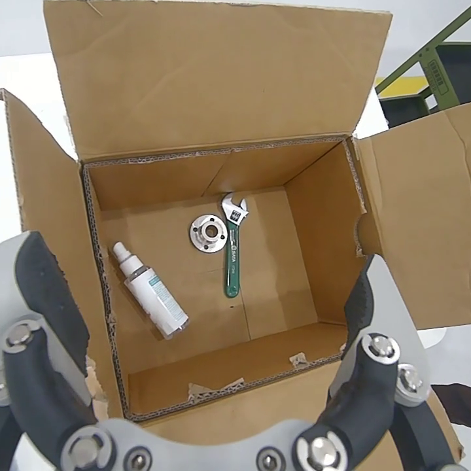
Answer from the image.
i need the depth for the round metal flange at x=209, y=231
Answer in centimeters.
43.2 cm
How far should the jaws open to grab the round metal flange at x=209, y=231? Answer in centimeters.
5.2 cm
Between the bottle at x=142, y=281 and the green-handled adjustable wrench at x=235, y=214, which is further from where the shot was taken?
the green-handled adjustable wrench
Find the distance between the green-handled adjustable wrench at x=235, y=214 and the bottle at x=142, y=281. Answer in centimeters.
15.9 cm
